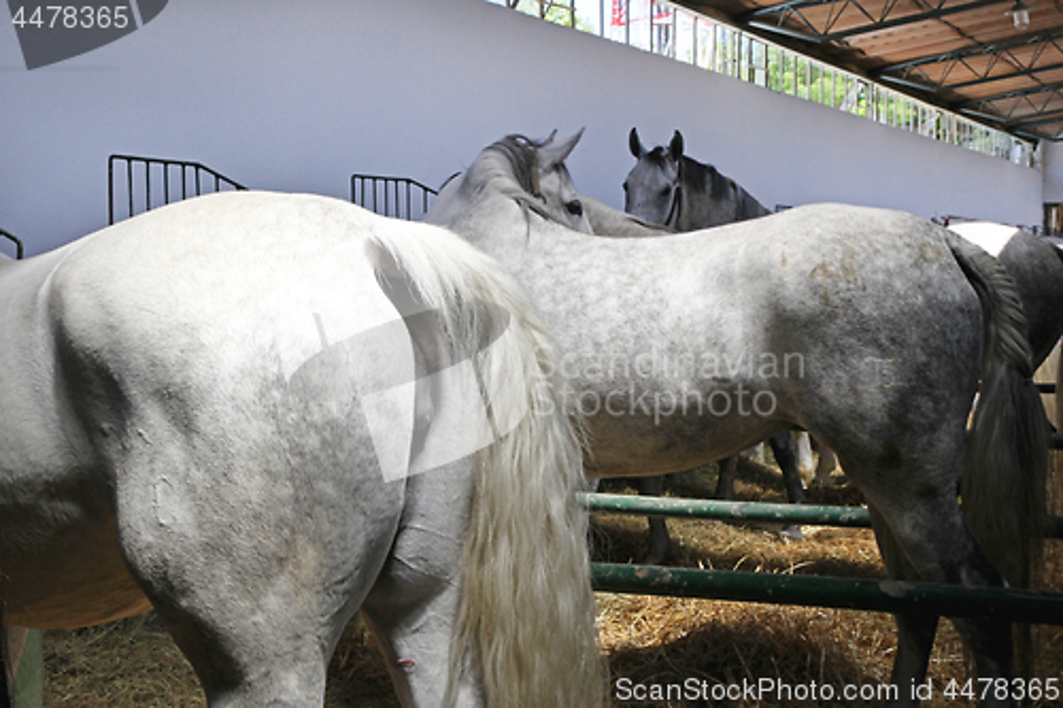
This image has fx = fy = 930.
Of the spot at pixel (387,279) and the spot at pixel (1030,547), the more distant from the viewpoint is the spot at pixel (1030,547).
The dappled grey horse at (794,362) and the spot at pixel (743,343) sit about 15 cm from each other.
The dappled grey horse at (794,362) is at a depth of 258 cm.
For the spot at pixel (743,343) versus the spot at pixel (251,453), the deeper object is the spot at pixel (743,343).
